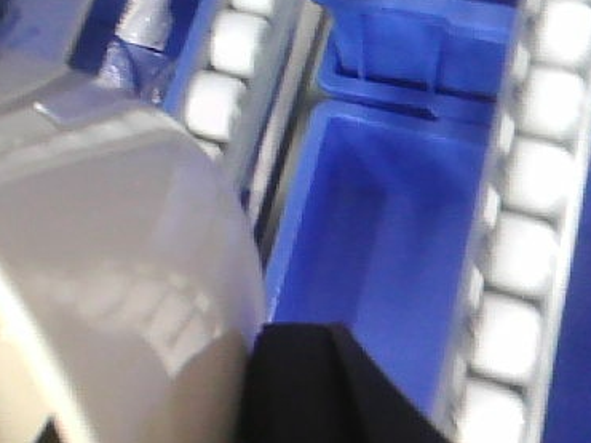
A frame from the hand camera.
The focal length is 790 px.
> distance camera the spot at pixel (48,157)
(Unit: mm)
86 mm
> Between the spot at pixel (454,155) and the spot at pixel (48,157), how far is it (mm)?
743 mm
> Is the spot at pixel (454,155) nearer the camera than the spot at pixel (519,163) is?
no
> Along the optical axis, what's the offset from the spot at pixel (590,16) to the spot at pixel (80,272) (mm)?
-293 mm
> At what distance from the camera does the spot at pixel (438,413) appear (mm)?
340 mm
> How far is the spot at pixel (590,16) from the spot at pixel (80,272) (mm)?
345 mm
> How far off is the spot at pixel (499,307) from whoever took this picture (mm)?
335 mm
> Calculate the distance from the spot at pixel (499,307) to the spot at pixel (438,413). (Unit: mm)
50 mm
